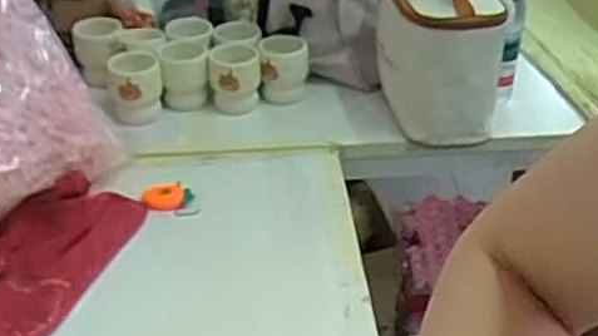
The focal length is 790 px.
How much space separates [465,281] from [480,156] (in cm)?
82.4

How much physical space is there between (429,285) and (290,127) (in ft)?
1.794

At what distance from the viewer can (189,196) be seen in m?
1.010

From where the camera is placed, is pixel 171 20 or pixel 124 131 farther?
pixel 171 20

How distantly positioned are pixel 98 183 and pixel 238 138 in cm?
25.7

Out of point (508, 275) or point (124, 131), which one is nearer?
point (508, 275)

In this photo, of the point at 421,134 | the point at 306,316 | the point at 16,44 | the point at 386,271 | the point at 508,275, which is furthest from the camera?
the point at 386,271

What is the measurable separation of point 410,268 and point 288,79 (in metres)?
0.552

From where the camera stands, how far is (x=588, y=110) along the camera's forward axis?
1219 mm

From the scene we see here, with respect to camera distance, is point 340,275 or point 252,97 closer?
point 340,275

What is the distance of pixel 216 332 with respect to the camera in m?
0.815

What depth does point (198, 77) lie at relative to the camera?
3.740 feet

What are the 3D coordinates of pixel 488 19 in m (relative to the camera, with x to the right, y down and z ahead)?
(0.245, -0.192, 1.006)

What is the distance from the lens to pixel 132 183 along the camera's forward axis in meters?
1.037

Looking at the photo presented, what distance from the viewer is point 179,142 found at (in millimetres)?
1138

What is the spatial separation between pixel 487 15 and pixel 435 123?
0.566 ft

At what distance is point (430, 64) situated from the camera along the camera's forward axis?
1066mm

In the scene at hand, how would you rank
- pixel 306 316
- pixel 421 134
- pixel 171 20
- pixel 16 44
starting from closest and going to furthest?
pixel 306 316 → pixel 16 44 → pixel 421 134 → pixel 171 20

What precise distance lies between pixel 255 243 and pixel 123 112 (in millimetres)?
323

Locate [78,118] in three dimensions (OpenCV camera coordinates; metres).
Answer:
(-0.266, -0.060, 0.967)

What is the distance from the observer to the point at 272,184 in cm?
104.3

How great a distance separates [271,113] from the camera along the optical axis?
3.933 ft

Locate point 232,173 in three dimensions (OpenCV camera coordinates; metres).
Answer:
(-0.087, 0.007, 1.047)
